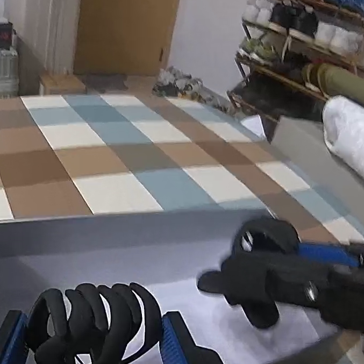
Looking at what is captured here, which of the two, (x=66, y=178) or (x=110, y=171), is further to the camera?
(x=110, y=171)

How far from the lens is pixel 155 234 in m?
0.18

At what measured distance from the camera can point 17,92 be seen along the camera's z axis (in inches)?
49.77

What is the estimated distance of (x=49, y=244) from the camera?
0.15 meters

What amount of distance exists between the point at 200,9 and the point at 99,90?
0.94 m

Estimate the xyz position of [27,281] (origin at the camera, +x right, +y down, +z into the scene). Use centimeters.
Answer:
(-7.6, 4.9, 14.6)

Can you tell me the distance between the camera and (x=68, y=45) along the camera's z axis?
1461mm

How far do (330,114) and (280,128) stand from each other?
0.356 ft

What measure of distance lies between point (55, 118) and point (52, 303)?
353 millimetres

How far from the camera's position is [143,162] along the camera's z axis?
360 mm

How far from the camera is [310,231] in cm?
34.9

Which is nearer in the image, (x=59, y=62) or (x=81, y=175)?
(x=81, y=175)

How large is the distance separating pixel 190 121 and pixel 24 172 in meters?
0.30

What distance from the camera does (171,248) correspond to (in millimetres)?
196

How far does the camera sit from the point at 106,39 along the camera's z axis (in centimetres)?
206.9

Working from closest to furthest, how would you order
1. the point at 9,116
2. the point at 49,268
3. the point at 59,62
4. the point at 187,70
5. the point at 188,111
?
the point at 49,268 < the point at 9,116 < the point at 188,111 < the point at 59,62 < the point at 187,70

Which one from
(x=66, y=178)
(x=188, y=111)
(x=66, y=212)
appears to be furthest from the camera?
(x=188, y=111)

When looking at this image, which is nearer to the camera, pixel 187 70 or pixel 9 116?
pixel 9 116

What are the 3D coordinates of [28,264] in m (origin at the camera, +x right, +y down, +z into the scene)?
(-0.074, 0.039, 0.145)

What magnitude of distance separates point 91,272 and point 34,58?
59.28 inches

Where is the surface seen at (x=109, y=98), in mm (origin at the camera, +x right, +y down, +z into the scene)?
(-110, -136, 516)

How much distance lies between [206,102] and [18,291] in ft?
6.15

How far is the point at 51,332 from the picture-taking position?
10.0 cm
